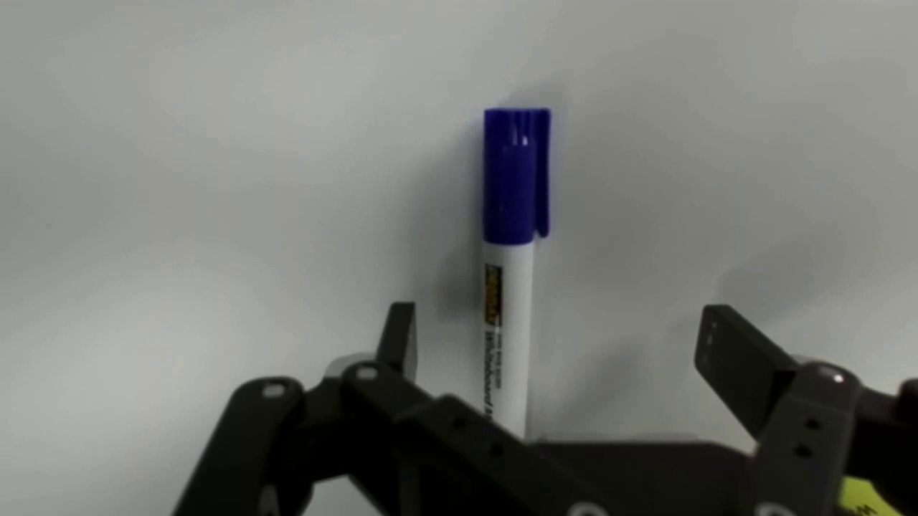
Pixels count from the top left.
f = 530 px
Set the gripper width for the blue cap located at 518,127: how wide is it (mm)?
19mm
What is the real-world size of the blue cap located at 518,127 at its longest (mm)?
38mm
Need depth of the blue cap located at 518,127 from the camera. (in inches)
5.6in
